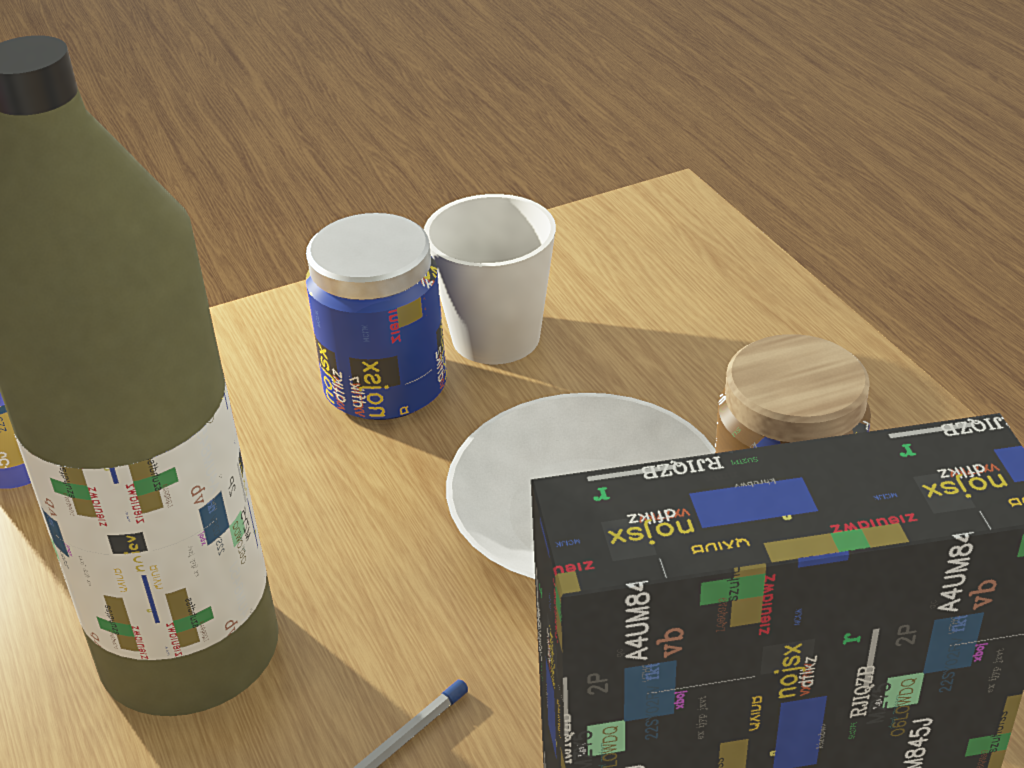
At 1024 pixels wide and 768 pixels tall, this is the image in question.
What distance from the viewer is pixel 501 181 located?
2639mm

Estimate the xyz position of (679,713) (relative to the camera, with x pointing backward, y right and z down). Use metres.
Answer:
(-0.473, 0.056, 0.110)

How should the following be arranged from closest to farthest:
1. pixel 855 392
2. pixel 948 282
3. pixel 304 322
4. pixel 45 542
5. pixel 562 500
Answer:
pixel 562 500
pixel 855 392
pixel 45 542
pixel 304 322
pixel 948 282

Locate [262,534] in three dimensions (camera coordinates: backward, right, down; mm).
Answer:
(-746, -132, 79)

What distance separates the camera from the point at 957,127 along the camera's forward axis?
8.941ft

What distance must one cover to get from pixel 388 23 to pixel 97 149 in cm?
278.6

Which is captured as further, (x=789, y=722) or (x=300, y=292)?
(x=300, y=292)

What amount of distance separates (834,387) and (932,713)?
0.15 m

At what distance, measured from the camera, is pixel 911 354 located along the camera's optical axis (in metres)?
2.19

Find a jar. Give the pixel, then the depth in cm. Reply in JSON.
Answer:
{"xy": [376, 315], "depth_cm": 76.1}

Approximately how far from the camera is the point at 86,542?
587 mm

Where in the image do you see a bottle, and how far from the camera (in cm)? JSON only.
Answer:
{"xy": [123, 402], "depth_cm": 54.1}

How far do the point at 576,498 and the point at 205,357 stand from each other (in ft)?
0.61

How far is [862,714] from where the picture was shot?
19.29 inches

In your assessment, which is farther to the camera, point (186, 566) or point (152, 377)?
point (186, 566)

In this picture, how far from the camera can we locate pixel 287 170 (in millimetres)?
2703

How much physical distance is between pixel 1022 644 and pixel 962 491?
6.5 centimetres

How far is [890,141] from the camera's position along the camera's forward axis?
2.69 meters

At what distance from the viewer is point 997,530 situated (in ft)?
1.45
